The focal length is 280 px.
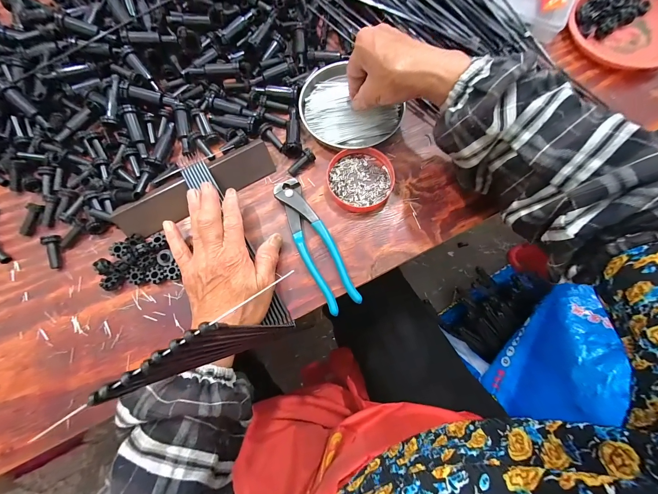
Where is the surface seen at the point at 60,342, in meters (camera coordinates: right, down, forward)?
(-0.293, 0.104, 0.304)

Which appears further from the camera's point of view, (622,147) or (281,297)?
(281,297)

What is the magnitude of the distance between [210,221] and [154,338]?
0.476 ft

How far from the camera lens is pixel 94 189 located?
34.1 cm

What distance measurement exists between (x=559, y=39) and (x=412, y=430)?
23.55 inches

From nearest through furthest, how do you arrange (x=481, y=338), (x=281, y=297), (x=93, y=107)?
(x=281, y=297) → (x=93, y=107) → (x=481, y=338)

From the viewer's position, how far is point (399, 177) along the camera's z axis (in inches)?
13.78

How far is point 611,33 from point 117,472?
758 mm

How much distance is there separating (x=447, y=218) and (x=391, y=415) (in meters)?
0.30

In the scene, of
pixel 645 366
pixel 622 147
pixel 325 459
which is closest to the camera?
pixel 645 366

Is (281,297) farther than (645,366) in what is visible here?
Yes

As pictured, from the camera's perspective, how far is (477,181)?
0.31 metres

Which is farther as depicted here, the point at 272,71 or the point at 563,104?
the point at 272,71

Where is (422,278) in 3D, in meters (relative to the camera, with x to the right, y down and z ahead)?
(0.363, 0.121, 1.078)

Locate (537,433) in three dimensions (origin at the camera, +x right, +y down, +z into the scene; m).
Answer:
(0.142, 0.127, 0.189)

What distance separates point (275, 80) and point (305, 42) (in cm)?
7.3

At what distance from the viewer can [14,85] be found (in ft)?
1.14

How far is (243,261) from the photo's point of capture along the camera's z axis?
10.87 inches

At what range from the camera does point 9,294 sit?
321 millimetres

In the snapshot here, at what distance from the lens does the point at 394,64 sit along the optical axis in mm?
266

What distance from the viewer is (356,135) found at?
365 millimetres

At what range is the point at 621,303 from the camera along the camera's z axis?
0.19 m

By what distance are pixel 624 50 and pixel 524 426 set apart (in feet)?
1.76
